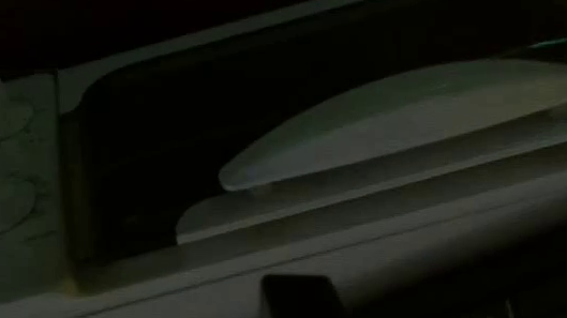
Estimate the camera's range to the point at <397, 122>.
A: 13.6 centimetres
B: 30.2 centimetres
C: 20.3 centimetres
D: 45.0 centimetres
Answer:
B
Check whether the distance from the camera to the point at <429, 28> is below 90 centimetres.
A: No
B: Yes
Answer:
B
Would you say the point at <339, 12> or the point at <229, 239> is farther from the camera?
A: the point at <339, 12>
B: the point at <229, 239>
Answer:
A
Tell me the distance from the camera to the point at <80, 239>.
A: 64.7 centimetres
B: 32.5 centimetres
Answer:
B
Taking depth into account, what's the distance between the point at <429, 28> and the point at <340, 283>?
A: 15.9 centimetres
B: 2.4 centimetres
C: 4.5 centimetres
D: 8.4 centimetres
Answer:
A
Where along the depth axis is the point at <340, 283>, counting from the camera?
A: 33.9 centimetres
B: 70.5 centimetres
Answer:
A
